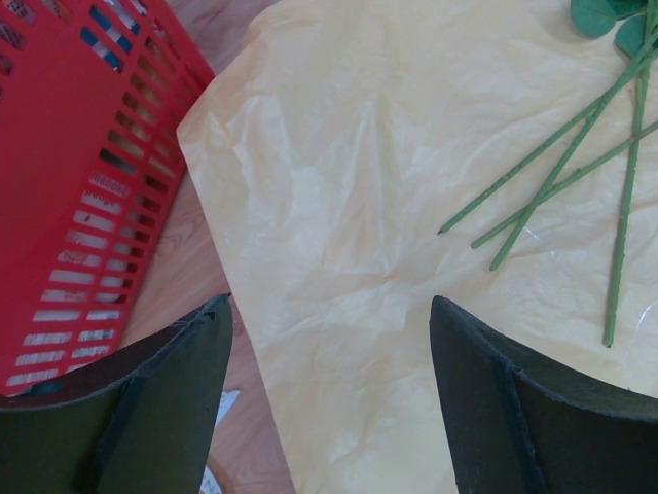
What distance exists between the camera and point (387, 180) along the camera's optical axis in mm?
358

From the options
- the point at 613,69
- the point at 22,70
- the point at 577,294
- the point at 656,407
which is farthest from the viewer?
the point at 613,69

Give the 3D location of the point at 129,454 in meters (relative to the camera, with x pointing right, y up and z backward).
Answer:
(-0.033, -0.035, -0.073)

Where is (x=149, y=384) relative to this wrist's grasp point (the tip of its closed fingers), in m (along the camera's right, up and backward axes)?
(-0.033, -0.006, 0.068)

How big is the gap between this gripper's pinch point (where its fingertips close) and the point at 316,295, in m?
0.212

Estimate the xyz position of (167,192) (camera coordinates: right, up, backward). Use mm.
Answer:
(-145, 48, -401)

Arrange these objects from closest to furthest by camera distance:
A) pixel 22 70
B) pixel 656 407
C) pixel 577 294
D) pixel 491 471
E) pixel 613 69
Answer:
pixel 656 407 < pixel 491 471 < pixel 22 70 < pixel 577 294 < pixel 613 69

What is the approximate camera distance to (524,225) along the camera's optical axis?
323mm

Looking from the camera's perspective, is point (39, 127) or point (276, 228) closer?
point (39, 127)

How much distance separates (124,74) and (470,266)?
285mm

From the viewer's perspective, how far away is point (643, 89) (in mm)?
314

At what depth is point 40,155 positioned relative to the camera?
27.2 cm

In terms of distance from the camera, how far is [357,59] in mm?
372

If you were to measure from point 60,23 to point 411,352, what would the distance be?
310 mm

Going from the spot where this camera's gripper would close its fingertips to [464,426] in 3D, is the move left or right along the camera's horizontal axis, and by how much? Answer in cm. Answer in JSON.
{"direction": "right", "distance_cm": 3.3}

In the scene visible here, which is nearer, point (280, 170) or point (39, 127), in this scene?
point (39, 127)

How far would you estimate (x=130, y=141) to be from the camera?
341 millimetres

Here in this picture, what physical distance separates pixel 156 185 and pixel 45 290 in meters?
0.126

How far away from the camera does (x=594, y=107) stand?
32.2cm

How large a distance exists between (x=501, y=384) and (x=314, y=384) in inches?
10.94

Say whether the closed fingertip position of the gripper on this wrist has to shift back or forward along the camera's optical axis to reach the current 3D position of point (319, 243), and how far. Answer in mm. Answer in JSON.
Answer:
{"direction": "forward", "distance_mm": 213}

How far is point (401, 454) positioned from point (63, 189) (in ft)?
0.968

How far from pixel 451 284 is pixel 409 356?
0.204 feet

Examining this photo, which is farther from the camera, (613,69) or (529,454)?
(613,69)

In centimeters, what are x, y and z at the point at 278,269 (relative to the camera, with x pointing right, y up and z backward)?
(-4.2, -1.8, -36.7)

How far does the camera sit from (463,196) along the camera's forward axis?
0.341 metres

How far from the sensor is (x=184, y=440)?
100 mm
